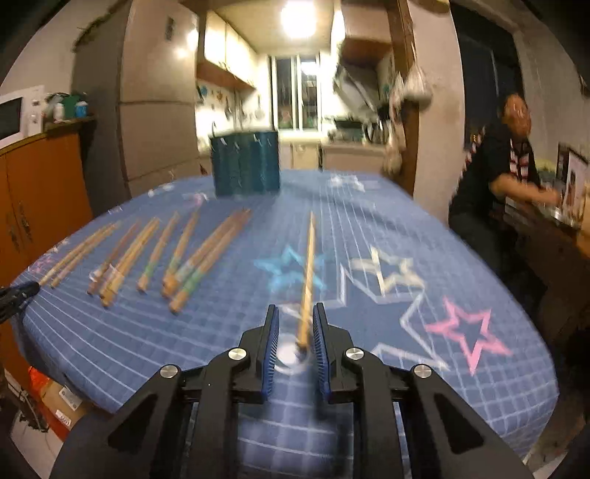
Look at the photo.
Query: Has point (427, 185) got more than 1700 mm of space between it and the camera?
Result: no
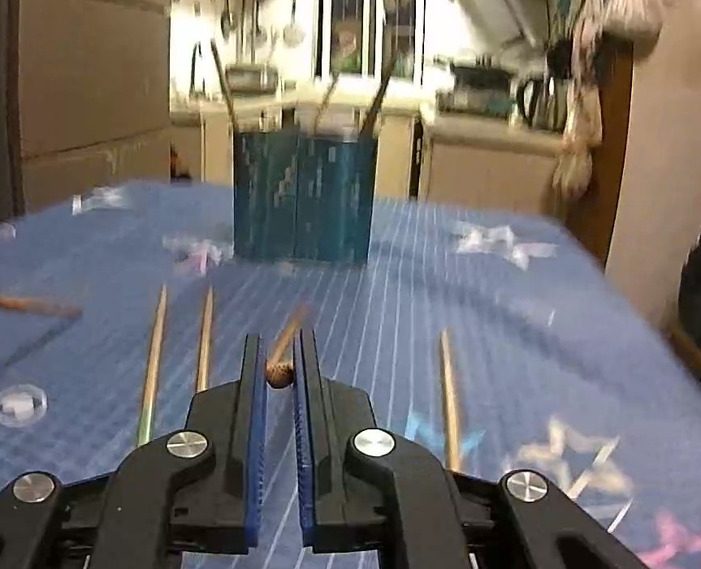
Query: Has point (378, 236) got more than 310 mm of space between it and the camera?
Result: yes
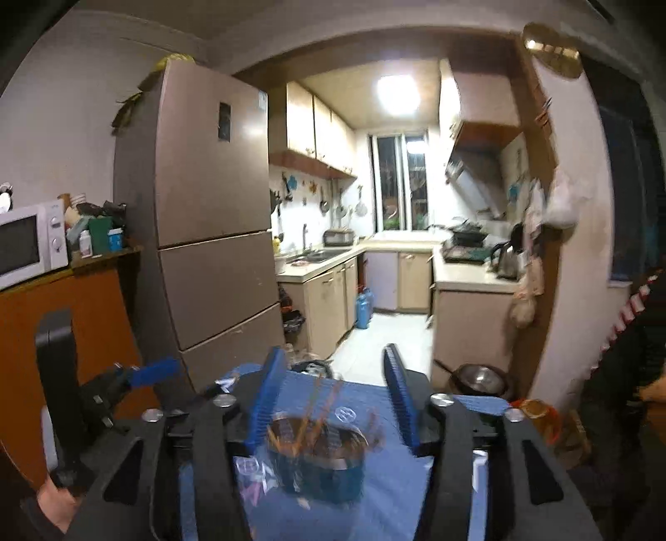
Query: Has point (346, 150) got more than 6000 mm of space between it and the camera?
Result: no
